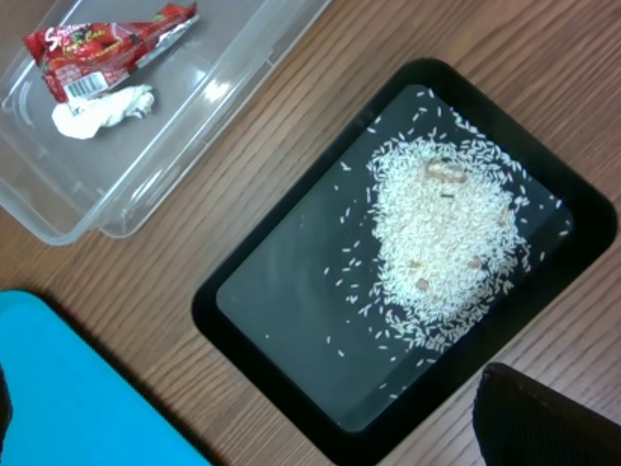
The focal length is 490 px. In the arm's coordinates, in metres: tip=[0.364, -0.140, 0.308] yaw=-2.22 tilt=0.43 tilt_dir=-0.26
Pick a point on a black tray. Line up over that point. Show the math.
Black tray: at (355, 416)
Where the gripper would land: (305, 237)
Error right in the picture ≈ 0.044 m
Error up in the picture ≈ -0.149 m
Picture right, in the arm's axes = (cos(yaw), sin(yaw)) = (cos(-2.22), sin(-2.22)) = (-0.605, -0.797)
Picture up, in the arm's axes = (-sin(yaw), cos(yaw)) = (0.797, -0.605)
Move = error right × picture right + error up × picture up = 0.044 × (-0.605, -0.797) + (-0.149) × (0.797, -0.605) = (-0.145, 0.055) m
Target = tip + move = (0.364, -0.140) + (-0.145, 0.055) = (0.219, -0.085) m
Length of the move = √((-0.145)² + 0.055²) = 0.155 m
Already lined up (within 0.02 m)? 0.155 ≥ 0.02, so no
